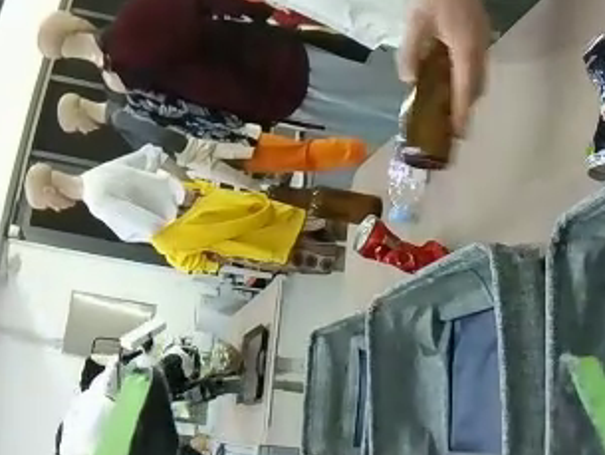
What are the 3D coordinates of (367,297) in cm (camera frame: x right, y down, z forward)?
(10.9, 11.7, 120.3)

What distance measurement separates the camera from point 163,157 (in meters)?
2.730

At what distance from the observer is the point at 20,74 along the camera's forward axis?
5.313m

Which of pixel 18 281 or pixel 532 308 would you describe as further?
pixel 18 281

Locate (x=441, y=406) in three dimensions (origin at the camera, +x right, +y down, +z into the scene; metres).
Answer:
(0.162, 0.212, 0.821)

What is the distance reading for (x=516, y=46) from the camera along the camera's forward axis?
0.815 m

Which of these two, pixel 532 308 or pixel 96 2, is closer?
pixel 532 308

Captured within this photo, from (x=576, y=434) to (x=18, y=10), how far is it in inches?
235.58

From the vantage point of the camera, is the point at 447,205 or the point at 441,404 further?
the point at 447,205

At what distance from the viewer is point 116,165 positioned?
2.627m

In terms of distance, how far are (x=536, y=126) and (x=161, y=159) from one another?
2.144 meters

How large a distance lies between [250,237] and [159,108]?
63.7 centimetres

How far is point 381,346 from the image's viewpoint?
846mm

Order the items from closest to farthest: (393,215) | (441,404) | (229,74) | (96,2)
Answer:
1. (441,404)
2. (393,215)
3. (229,74)
4. (96,2)

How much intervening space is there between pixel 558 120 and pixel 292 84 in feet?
5.143

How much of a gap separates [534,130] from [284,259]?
1.941 metres

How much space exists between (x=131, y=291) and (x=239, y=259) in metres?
3.402

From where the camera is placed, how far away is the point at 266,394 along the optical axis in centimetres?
239.6

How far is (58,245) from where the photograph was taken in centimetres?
584.8

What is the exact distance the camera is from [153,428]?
0.143 metres

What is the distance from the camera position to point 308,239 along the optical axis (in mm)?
2734

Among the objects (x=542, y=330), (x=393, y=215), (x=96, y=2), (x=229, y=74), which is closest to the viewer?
(x=542, y=330)

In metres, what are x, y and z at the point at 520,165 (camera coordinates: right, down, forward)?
(0.242, -0.067, 0.772)
